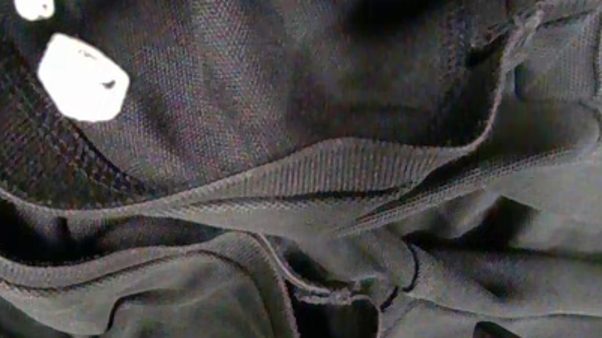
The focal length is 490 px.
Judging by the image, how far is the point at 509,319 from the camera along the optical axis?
0.171 meters

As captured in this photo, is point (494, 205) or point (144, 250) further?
point (494, 205)

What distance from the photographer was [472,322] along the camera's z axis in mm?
169

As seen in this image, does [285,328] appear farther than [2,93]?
Yes

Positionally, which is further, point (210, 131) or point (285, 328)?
point (285, 328)

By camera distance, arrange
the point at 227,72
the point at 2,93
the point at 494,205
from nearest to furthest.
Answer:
the point at 2,93
the point at 227,72
the point at 494,205

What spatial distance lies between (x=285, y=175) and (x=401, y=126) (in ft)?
0.125

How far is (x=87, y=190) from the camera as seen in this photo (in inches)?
3.73

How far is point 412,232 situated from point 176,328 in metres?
0.079

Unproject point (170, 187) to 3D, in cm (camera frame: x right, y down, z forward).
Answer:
(-2.8, 0.4, 10.2)

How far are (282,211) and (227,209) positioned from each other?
1.2cm

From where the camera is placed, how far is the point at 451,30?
0.394 feet

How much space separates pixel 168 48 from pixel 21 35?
3.0 cm

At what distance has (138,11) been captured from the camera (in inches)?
4.00

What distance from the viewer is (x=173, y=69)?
105mm

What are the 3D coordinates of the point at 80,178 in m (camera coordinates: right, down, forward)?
(-0.045, 0.002, 0.095)

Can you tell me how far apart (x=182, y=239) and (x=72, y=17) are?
6.1 cm

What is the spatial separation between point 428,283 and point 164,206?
84mm

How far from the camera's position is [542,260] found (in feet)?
0.552

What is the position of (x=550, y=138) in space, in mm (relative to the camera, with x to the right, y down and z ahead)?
(63, -8, 133)

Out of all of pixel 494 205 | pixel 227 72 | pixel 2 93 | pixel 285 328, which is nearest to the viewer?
pixel 2 93

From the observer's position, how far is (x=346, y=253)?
137 mm

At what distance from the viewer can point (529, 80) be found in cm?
13.8
